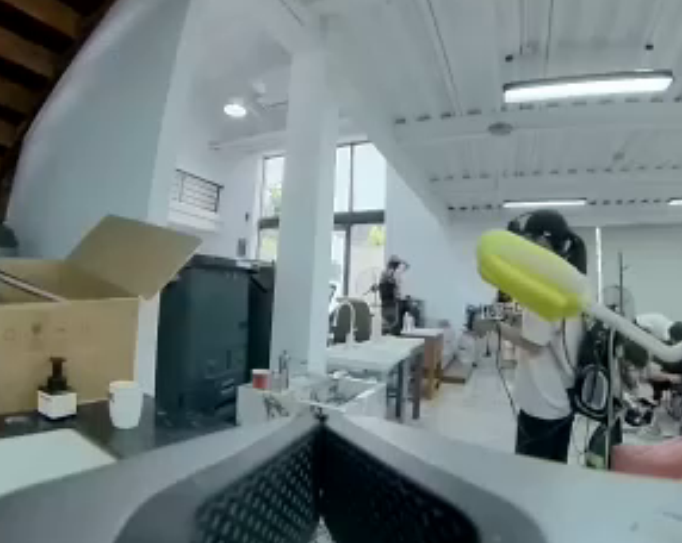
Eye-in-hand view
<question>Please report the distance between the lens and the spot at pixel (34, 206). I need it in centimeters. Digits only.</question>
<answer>163</answer>
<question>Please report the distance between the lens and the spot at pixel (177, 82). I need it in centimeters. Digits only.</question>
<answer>122</answer>
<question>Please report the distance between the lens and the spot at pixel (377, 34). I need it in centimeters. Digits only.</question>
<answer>211</answer>
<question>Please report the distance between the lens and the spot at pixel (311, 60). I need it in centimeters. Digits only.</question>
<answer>194</answer>
